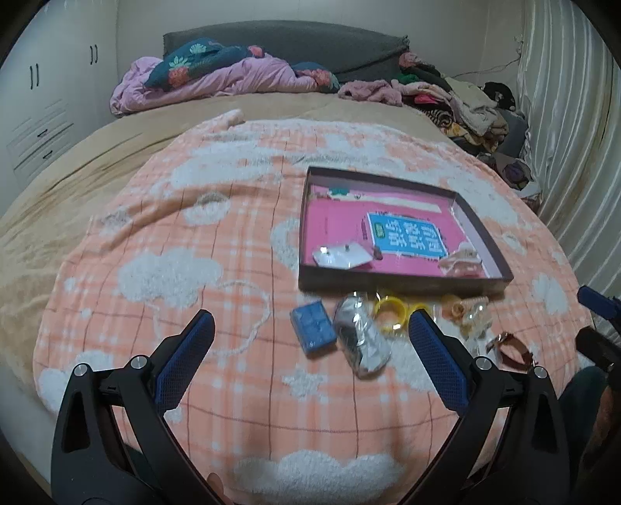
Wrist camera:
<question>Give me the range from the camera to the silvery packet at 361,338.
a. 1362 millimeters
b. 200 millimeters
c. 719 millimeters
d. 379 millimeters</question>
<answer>b</answer>
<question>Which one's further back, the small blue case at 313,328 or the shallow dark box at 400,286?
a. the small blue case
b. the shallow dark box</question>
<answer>b</answer>
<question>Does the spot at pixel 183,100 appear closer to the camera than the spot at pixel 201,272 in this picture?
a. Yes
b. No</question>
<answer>b</answer>
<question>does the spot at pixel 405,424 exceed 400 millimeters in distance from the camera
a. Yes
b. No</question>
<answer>b</answer>
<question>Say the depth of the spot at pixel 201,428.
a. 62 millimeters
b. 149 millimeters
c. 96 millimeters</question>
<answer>b</answer>
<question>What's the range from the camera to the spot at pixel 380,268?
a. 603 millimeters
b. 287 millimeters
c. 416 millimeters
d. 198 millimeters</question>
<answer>b</answer>
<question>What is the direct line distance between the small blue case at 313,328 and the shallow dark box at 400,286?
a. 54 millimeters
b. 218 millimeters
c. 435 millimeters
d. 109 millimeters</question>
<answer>d</answer>
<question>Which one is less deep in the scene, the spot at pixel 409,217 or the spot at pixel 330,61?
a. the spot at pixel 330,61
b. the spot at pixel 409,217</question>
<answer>b</answer>
